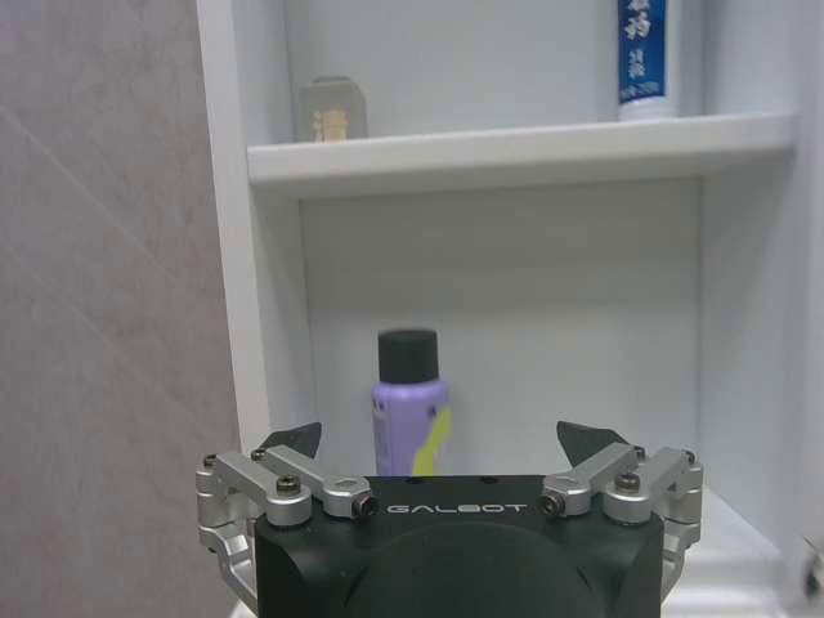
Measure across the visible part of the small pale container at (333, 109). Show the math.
Actual size ≈ 3.6 cm
Opposite edges: (300, 109), (365, 109)
Size in the image = 365 − 300 = 65 px
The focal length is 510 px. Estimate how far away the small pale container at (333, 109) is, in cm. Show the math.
Depth = focal length × actual size ÷ size in the image = 510 × 3.6 ÷ 65 = 28.2 cm
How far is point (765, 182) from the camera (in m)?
0.256
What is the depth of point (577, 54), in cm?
31.8
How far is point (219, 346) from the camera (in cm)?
37.0
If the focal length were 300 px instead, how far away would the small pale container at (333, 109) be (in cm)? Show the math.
Depth = focal length × actual size ÷ size in the image = 300 × 3.6 ÷ 65 = 16.6 cm
